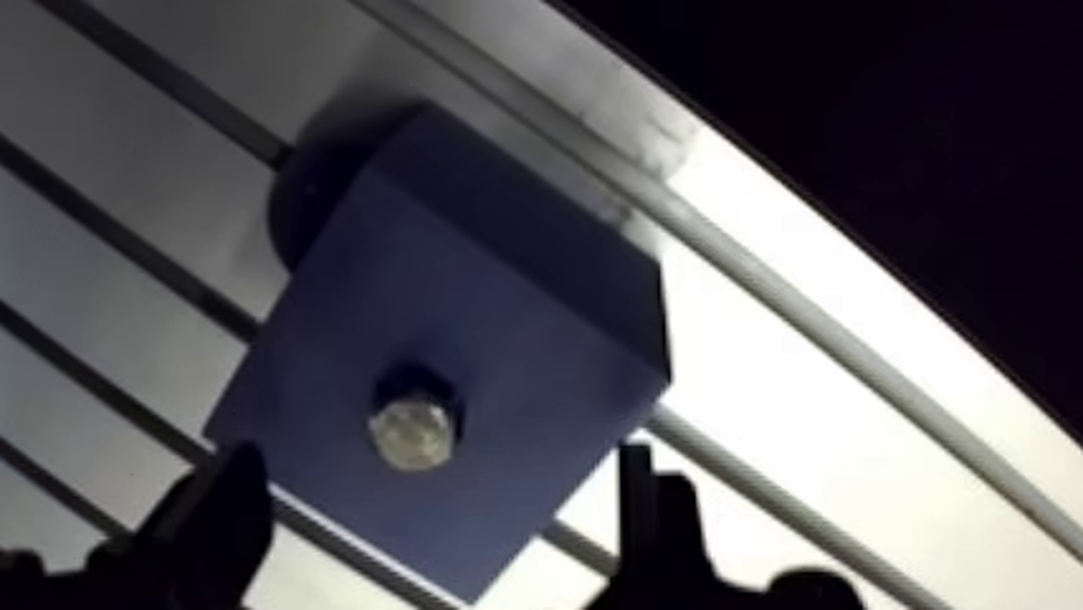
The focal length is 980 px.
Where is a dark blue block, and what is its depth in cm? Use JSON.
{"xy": [464, 279], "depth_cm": 18.5}
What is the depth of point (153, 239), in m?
0.255
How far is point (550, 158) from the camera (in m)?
0.245
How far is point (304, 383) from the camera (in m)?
0.195
